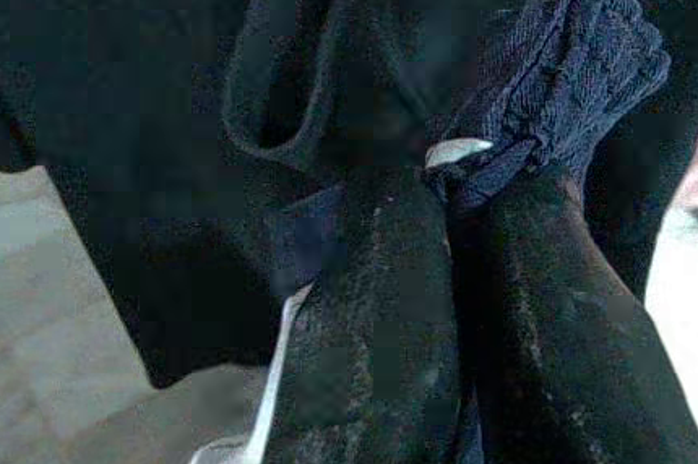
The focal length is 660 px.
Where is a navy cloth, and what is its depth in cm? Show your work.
Position in the image: (570, 62)
Edges: (483, 57), (596, 144)
Apparent size = √((596 - 483)² + (144 - 57)²) = 143 px
True size ≈ 2.1 cm
Distance from the camera = focal length · true size / apparent size = 660 · 2.1 / 143 = 9.7 cm
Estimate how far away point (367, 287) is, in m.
0.06
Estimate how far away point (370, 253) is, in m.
0.07
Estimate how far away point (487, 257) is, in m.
0.07
